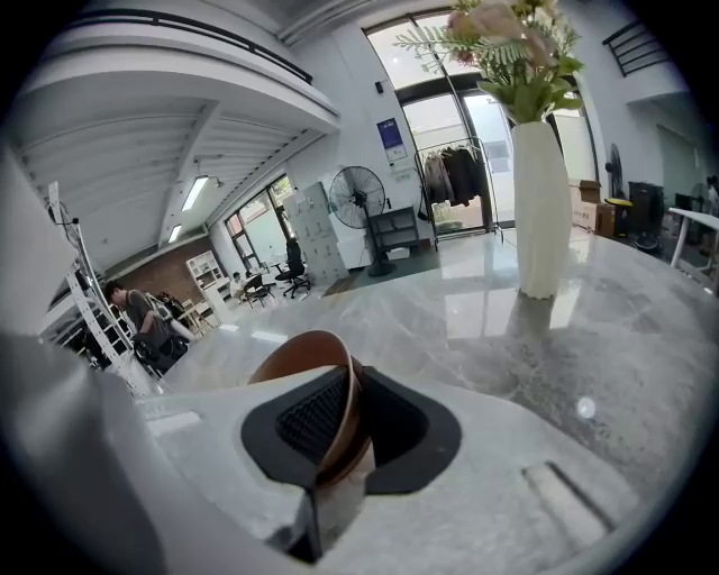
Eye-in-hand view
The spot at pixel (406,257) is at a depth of 8.6 ft.
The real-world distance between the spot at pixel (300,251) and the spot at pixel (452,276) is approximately 12.2 ft.
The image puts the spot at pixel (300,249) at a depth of 12.0 ft.
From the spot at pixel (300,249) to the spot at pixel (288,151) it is 6.8 ft.
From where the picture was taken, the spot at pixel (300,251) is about 12.0 ft away.
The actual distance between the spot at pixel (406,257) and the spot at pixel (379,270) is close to 1.9 ft.
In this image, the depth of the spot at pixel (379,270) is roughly 7.9 ft.
